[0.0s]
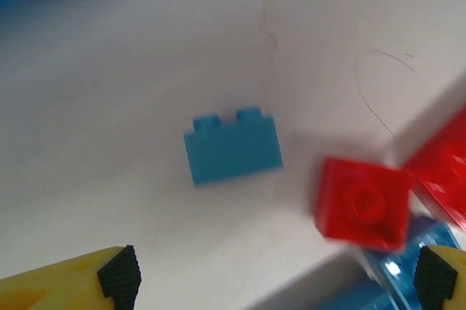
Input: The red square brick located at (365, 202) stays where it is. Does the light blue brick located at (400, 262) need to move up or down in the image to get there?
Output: up
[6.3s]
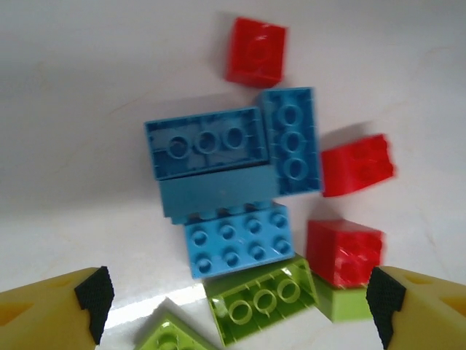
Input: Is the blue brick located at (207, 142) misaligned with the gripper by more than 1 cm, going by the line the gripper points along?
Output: yes
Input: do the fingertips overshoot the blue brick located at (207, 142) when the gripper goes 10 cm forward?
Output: yes
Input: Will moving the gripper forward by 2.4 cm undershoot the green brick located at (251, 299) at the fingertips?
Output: yes
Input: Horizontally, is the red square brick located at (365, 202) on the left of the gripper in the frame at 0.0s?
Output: no
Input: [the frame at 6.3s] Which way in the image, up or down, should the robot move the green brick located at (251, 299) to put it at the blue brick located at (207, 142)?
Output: up
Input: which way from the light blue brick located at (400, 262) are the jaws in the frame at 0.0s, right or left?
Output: left
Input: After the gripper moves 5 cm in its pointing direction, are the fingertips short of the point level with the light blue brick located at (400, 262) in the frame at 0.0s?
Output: no
